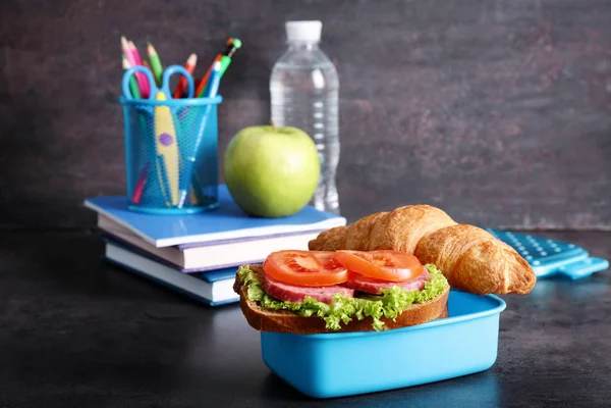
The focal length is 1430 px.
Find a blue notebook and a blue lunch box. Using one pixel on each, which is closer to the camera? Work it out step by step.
Blue notebook: at (209, 221), depth ≈ 117.8 cm
Blue lunch box: at (389, 351), depth ≈ 89.6 cm
Comparison: 89.6 < 117.8
Closer: blue lunch box
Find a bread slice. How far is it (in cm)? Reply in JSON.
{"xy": [319, 325], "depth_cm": 87.2}
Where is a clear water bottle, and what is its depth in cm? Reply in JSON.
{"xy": [309, 101], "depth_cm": 150.8}
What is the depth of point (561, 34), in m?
1.407
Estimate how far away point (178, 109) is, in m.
1.217
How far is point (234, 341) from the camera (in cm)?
102.7
